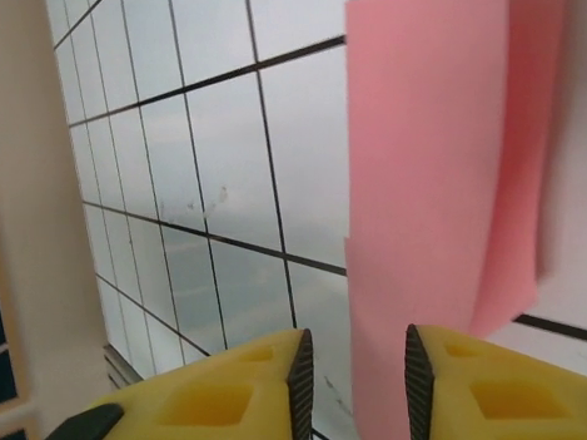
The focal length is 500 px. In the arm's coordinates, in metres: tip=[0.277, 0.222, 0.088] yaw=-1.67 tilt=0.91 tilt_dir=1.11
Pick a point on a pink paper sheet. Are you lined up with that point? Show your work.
Pink paper sheet: at (431, 79)
Spot straight below the gripper: (566, 254)
Offset right in the image ≈ -0.046 m
Offset up in the image ≈ 0.050 m
Image right, in the arm's axes = (cos(yaw), sin(yaw)) = (cos(-1.67), sin(-1.67)) = (-0.099, -0.995)
Image up, in the arm's axes = (-sin(yaw), cos(yaw)) = (0.995, -0.099)
Move = offset right × image right + offset up × image up = -0.046 × (-0.099, -0.995) + 0.050 × (0.995, -0.099) = (0.054, 0.041) m
Goal = tip + move = (0.277, 0.222) + (0.054, 0.041) = (0.331, 0.263) m
Length of the move = √(0.054² + 0.041²) = 0.068 m
Lined up (within 0.02 m)? 0.068 ≥ 0.02, so no
